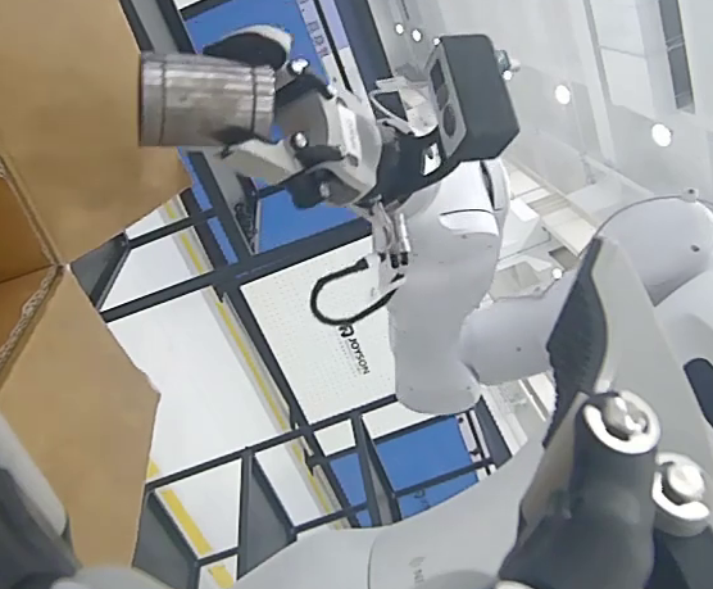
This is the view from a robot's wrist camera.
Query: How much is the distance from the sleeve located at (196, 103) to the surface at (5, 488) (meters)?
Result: 0.320 meters
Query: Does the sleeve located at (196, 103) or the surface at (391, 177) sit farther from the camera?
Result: the surface at (391, 177)
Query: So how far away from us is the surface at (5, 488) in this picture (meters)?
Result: 0.070 meters
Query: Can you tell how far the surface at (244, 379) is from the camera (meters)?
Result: 3.442 meters
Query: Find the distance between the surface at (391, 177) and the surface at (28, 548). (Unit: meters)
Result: 0.373 meters
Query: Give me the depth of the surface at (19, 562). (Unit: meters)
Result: 0.065 meters
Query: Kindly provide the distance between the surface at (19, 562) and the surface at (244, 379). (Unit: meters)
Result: 3.455 meters
